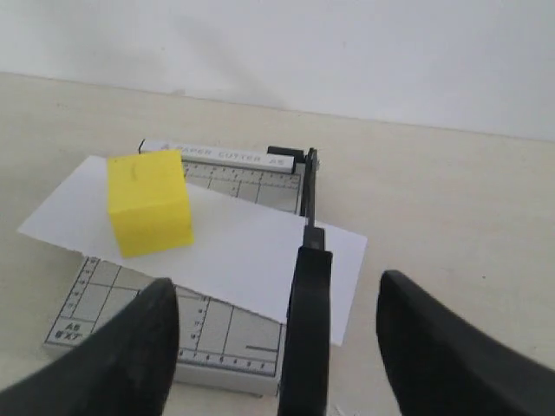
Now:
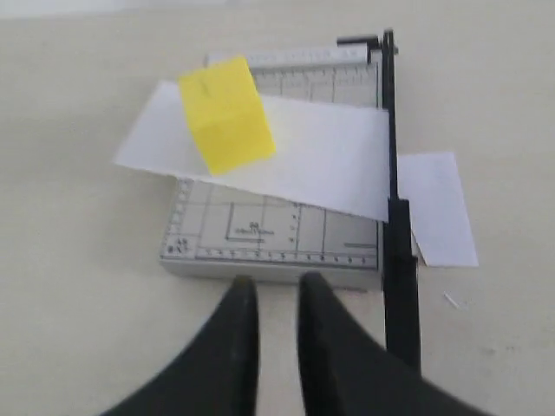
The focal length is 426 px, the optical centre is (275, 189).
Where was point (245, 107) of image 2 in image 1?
[169, 196]
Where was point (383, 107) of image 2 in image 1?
[302, 214]
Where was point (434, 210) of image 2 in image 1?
[337, 320]
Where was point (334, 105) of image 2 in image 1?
[256, 205]
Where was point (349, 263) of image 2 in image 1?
[248, 367]
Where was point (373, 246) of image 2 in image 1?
[274, 351]
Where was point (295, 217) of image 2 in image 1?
[201, 311]
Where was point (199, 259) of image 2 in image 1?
hidden
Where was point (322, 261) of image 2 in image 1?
[220, 362]
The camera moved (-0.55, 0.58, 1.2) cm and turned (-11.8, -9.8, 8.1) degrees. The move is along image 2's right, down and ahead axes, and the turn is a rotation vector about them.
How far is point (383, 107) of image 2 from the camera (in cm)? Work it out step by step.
Match in image 1: (302, 214)
Lens distortion: small
With the camera's turn undone = (302, 214) rotated by (11.8, 9.8, -8.1) degrees = (374, 116)
Parallax in x = 374 − 383 = -9 px, too small to triangulate
Depth ≈ 38.0 cm
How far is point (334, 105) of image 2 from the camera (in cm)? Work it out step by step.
Match in image 1: (256, 205)
Lens distortion: small
With the camera's turn undone = (256, 205) rotated by (11.8, 9.8, -8.1) degrees = (326, 114)
Parallax in y = 114 − 105 = 9 px, too small to triangulate
Depth ≈ 39.1 cm
